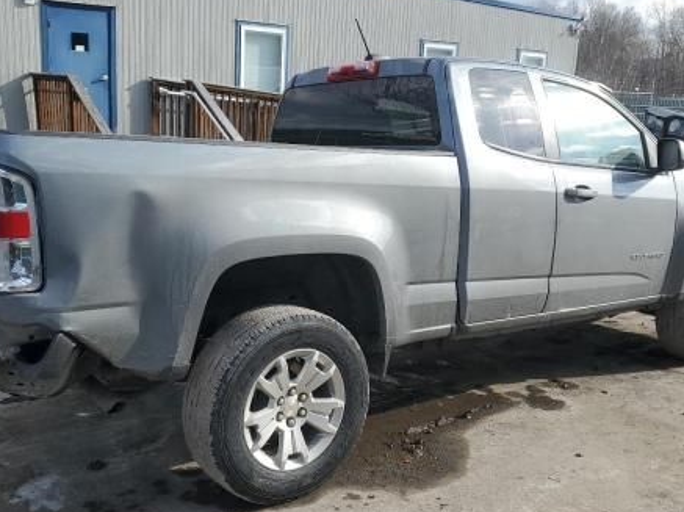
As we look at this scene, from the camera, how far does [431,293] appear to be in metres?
3.74

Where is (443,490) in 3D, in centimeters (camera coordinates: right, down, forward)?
(44, 102, 347)

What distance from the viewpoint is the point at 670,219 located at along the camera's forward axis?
4.85m

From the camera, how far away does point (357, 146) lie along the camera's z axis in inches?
170

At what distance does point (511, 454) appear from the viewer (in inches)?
152

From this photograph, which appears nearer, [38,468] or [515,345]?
[38,468]

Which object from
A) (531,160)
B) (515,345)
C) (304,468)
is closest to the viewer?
(304,468)

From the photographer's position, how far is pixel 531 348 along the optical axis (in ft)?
18.8

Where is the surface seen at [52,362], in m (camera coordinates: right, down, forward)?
(-1.00, 0.37, 2.75)

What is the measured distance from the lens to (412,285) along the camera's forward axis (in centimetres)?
365

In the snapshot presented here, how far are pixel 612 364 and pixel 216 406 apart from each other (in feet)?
10.9

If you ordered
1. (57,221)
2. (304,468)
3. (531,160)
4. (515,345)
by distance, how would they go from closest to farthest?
(57,221)
(304,468)
(531,160)
(515,345)

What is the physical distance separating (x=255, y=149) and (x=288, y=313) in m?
0.67

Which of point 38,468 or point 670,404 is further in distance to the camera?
point 670,404

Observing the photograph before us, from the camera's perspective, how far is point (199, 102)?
39.8 ft

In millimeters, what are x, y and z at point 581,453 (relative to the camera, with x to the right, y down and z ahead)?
(1170, 964, 3897)

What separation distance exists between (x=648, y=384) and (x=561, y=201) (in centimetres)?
154

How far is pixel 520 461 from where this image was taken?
3.79 m

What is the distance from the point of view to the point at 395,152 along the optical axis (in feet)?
11.6

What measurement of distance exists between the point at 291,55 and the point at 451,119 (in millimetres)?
10664

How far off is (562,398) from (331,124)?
209 centimetres

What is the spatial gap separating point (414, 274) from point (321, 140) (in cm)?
129
